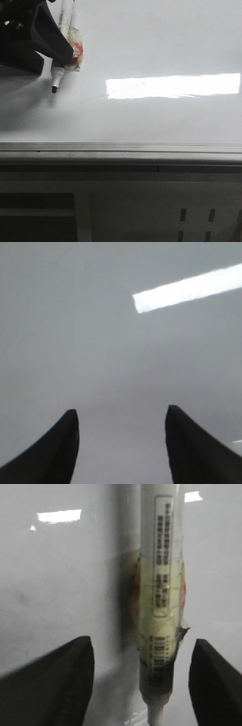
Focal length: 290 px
What distance separates the marker at (160, 595) from the camera?
1. 20.3 cm 2. 9.4 cm
2
If I wanted my jaws lined up with the marker at (160, 595), how far would I slide sideways?
Right 0.6 cm
